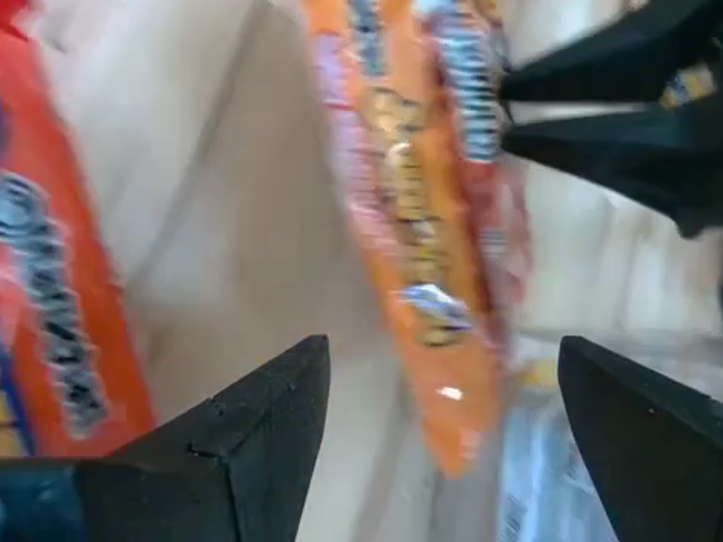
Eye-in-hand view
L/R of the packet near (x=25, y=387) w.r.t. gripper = left
